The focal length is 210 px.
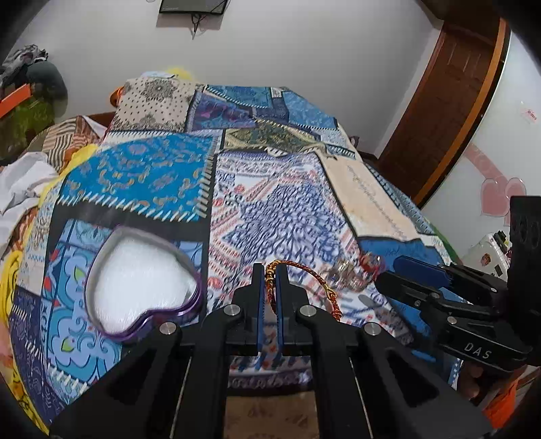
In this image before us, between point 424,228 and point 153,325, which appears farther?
point 424,228

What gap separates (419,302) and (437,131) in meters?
1.909

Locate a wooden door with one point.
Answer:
(456, 101)

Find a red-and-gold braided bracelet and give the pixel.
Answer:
(312, 278)

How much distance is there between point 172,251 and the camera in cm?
16.4

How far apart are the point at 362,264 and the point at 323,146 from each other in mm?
330

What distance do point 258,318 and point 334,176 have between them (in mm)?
274

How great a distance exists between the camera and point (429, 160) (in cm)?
134.2

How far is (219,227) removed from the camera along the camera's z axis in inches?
8.92

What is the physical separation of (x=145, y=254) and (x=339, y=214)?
0.210 metres

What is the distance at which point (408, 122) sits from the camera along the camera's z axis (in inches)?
61.63

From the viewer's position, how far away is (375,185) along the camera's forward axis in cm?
38.0

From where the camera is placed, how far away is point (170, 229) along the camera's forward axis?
20.7cm

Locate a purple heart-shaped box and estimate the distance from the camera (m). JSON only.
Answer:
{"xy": [138, 283], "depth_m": 0.134}

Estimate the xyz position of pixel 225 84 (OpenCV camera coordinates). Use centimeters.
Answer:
(-31.7, -91.7, 119.2)

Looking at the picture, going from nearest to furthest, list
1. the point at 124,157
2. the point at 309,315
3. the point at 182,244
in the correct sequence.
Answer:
1. the point at 309,315
2. the point at 182,244
3. the point at 124,157

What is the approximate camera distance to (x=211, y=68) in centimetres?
106.5

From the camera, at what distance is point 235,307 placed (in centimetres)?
7.6

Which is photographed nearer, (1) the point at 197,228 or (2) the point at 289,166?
(1) the point at 197,228

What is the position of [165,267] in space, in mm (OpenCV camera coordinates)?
(-88, 41, 153)
